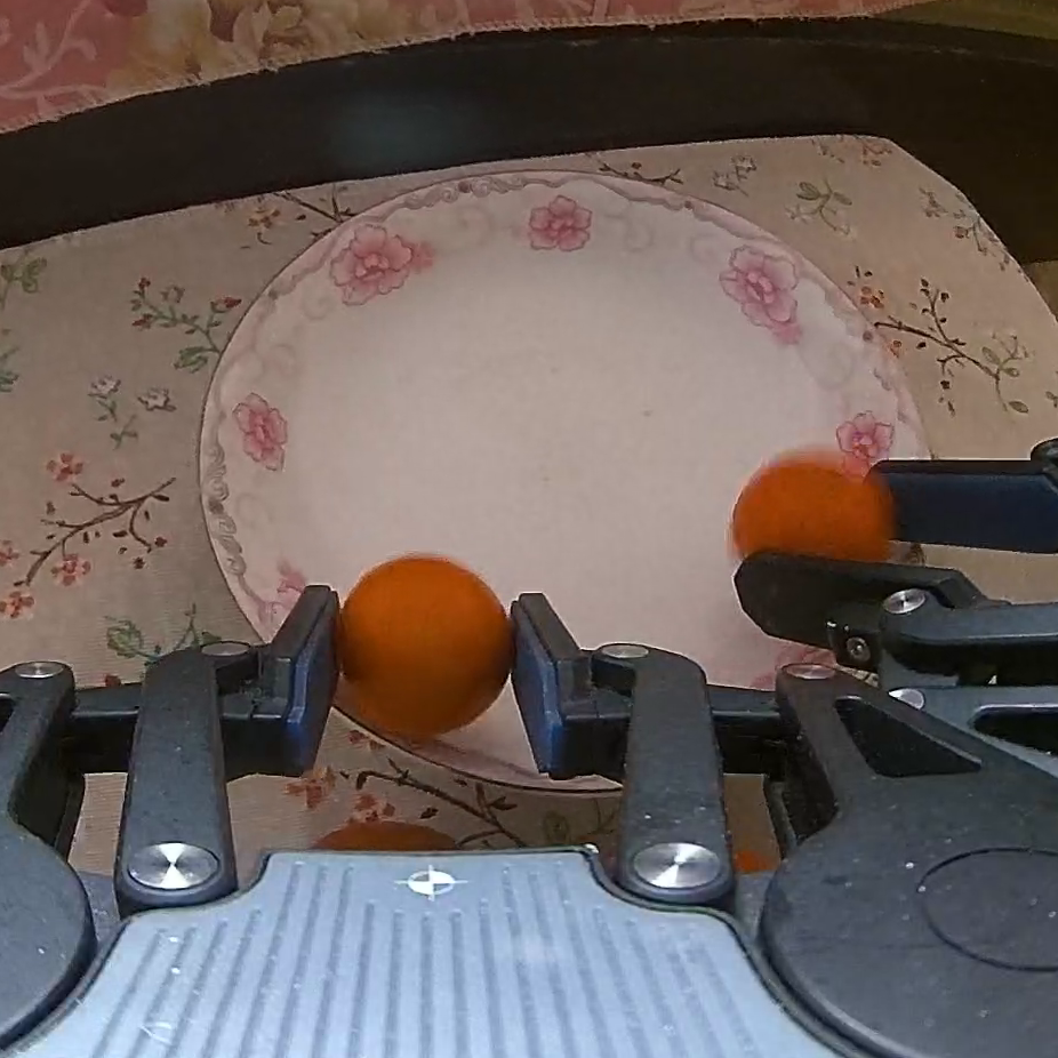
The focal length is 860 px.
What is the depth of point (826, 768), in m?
0.070
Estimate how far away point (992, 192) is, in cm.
37.5
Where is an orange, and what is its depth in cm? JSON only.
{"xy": [422, 632], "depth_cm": 13.4}
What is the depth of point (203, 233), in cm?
29.2
